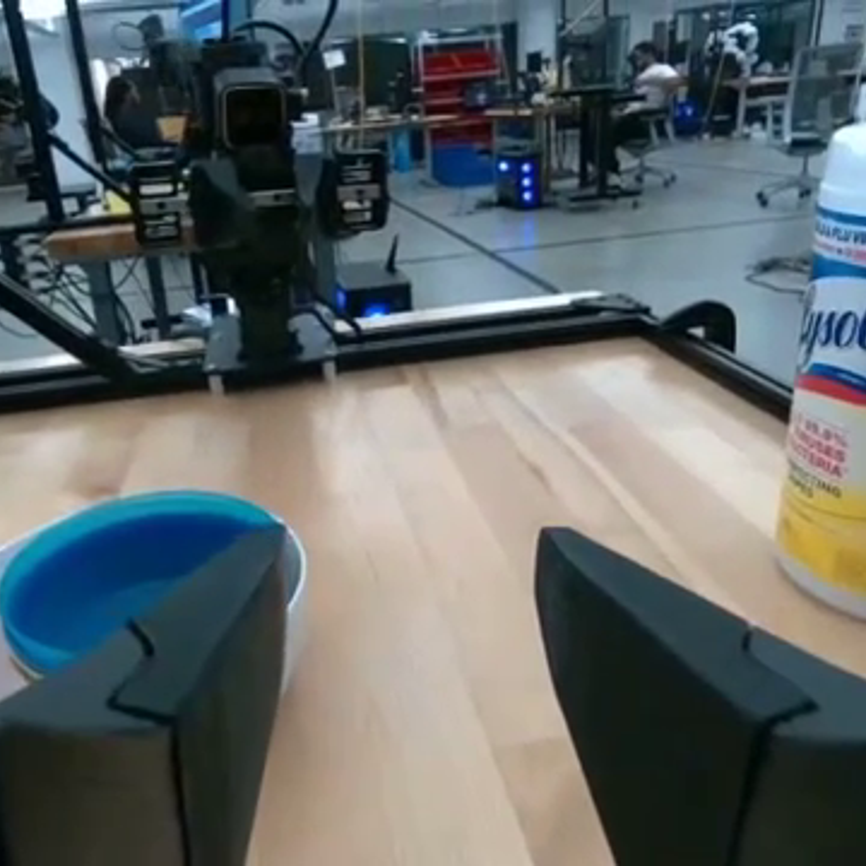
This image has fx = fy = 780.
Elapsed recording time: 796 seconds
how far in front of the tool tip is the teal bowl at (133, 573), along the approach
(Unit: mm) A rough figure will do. ~227 mm
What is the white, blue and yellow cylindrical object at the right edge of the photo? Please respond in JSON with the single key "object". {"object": "Lysol disinfecting wipes container"}
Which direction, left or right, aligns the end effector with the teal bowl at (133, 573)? left
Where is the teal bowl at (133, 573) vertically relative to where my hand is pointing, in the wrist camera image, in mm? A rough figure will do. down 138 mm
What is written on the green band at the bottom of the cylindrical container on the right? The band at the bottom of that container is yellow, not green.
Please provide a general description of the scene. Two dark gripper fingers extend over a light wooden work surface, with a blue container on the left and a labelled cylindrical container on the right. A robotic device is mounted at the far edge of the surface. Beyond it lies a large workspace with desks, chairs, equipment and a seated person.
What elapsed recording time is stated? The stated elapsed recording time is 796 seconds.
